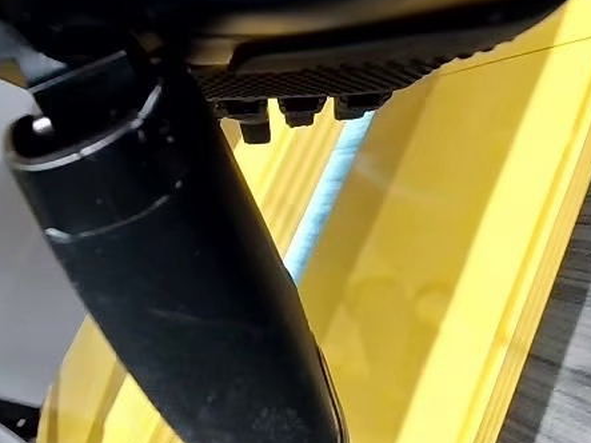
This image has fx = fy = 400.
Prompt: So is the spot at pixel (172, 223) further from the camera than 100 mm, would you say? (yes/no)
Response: no

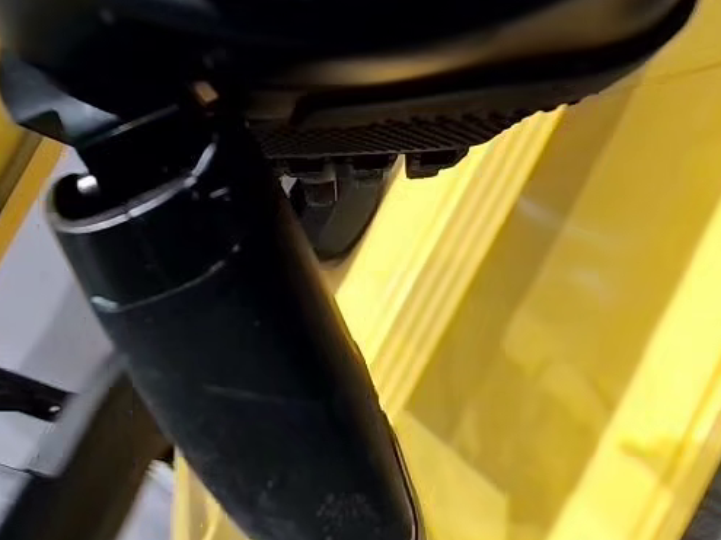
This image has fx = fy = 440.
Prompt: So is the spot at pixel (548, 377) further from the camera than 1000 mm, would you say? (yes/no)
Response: no

